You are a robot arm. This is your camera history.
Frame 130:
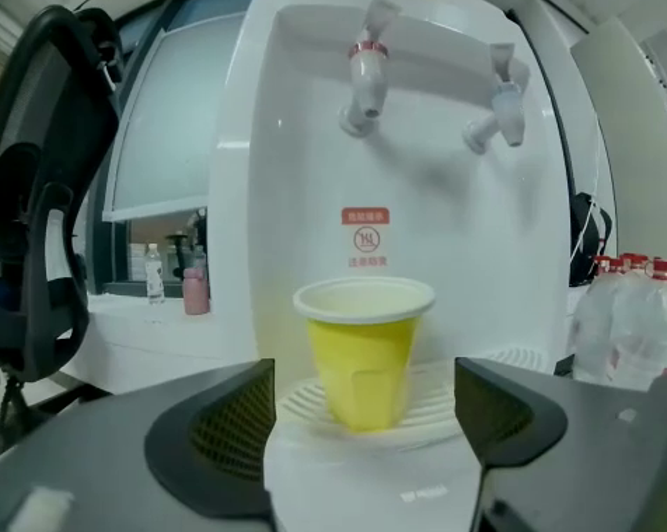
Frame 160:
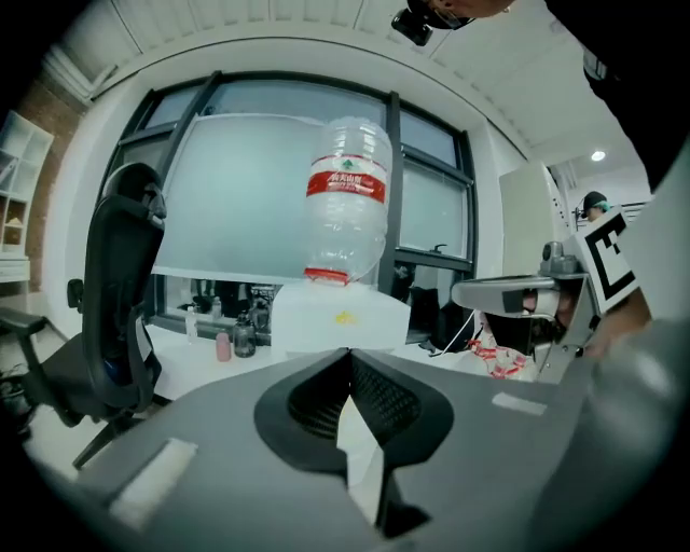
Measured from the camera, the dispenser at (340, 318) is thirty centimetres away.
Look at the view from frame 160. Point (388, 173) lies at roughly thirty-nine centimetres from the camera.
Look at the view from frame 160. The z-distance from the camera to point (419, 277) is one hundred nineteen centimetres.
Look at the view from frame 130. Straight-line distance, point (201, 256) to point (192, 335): sixty-three centimetres.
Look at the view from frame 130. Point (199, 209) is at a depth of eighty-two centimetres.
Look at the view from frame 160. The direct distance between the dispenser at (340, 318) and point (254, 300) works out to eighty-nine centimetres.
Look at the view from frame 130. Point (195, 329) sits forty-five centimetres from the camera.
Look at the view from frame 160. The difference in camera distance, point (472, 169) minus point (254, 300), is twenty-seven centimetres.
